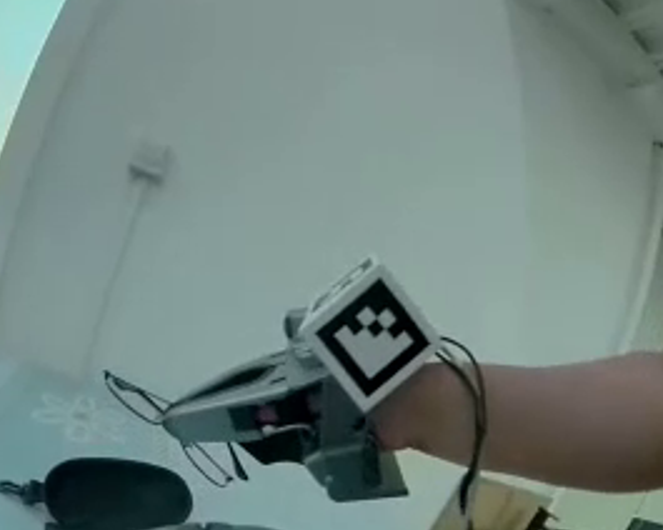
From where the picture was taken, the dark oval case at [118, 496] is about 30.1cm away.
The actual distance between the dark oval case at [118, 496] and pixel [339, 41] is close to 119.3cm.
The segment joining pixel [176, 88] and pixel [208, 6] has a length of 26.5cm.
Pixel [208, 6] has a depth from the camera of 92.8cm.
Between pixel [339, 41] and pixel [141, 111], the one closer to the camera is pixel [141, 111].
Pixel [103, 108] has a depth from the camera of 82.6cm.
